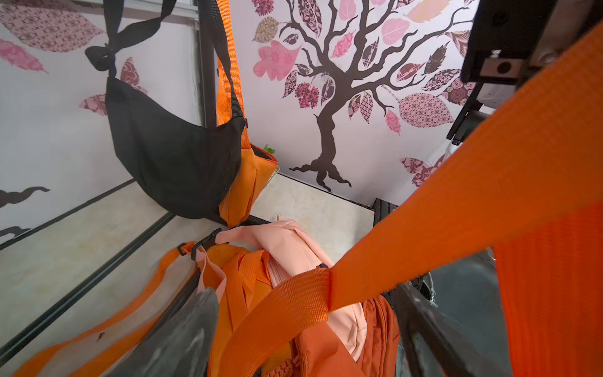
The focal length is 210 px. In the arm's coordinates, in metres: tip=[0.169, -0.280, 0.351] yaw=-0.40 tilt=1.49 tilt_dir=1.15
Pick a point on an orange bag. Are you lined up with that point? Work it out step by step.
Orange bag: pixel (258, 162)
Spot straight below the gripper: below the image
Error right in the image ≈ -0.075 m
Error up in the image ≈ 0.353 m
Image right, in the arm's axes = (cos(yaw), sin(yaw)) = (cos(-0.40), sin(-0.40)) = (0.921, -0.389)
Image up, in the arm's axes = (-sin(yaw), cos(yaw)) = (0.389, 0.921)
Move = error right × image right + error up × image up = -0.075 × (0.921, -0.389) + 0.353 × (0.389, 0.921) = (0.068, 0.354) m
Goal = tip + move = (0.169, -0.280) + (0.068, 0.354) = (0.237, 0.074) m
Distance to move = √(0.068² + 0.354²) = 0.360 m
Lined up (within 0.02 m)? 0.360 ≥ 0.02, so no
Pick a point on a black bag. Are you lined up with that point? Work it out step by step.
Black bag: pixel (181, 159)
Spot straight below the gripper: below the image
Error right in the image ≈ -0.214 m
Error up in the image ≈ 0.309 m
Image right, in the arm's axes = (cos(yaw), sin(yaw)) = (cos(-0.40), sin(-0.40)) = (0.921, -0.389)
Image up, in the arm's axes = (-sin(yaw), cos(yaw)) = (0.389, 0.921)
Move = error right × image right + error up × image up = -0.214 × (0.921, -0.389) + 0.309 × (0.389, 0.921) = (-0.077, 0.368) m
Goal = tip + move = (0.169, -0.280) + (-0.077, 0.368) = (0.092, 0.088) m
Distance to move = √((-0.077)² + 0.368²) = 0.376 m
Lined up (within 0.02 m)? 0.376 ≥ 0.02, so no
